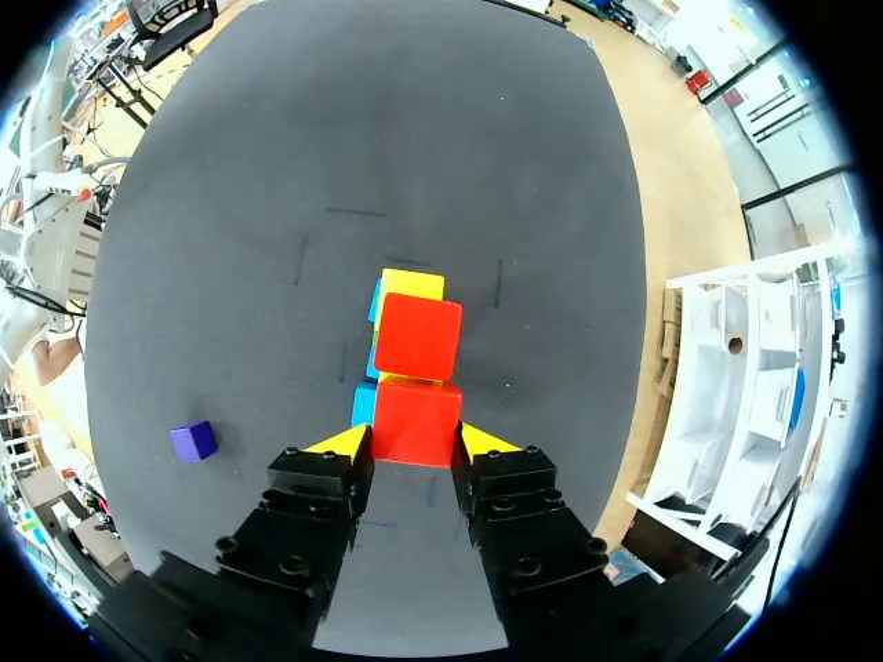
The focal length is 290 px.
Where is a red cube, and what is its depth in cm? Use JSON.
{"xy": [418, 341], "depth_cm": 10.7}
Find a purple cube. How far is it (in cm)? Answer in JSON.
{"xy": [195, 440], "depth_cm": 17.3}
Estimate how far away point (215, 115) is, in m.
0.212
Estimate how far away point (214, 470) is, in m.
0.199
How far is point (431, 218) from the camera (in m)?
0.231
